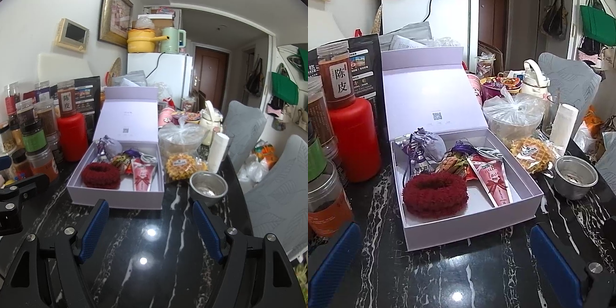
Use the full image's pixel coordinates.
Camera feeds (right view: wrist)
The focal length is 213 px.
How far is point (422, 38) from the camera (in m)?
0.609
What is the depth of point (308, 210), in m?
0.250
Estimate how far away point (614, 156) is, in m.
0.563
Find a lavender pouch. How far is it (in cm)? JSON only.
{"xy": [427, 146], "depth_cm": 38.1}
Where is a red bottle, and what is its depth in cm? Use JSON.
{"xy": [354, 139], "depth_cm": 35.2}
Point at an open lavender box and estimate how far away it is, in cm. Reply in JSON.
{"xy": [520, 208], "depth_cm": 30.6}
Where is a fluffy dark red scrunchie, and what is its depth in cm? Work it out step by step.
Position in the image: (434, 194)
Opposite edges: (403, 199), (467, 191)
Apparent size = √((467 − 403)² + (199 − 191)²) = 64 px
Actual size ≈ 10.2 cm
Distance = focal length × actual size ÷ apparent size = 213 × 10.2 ÷ 64 = 33.9 cm
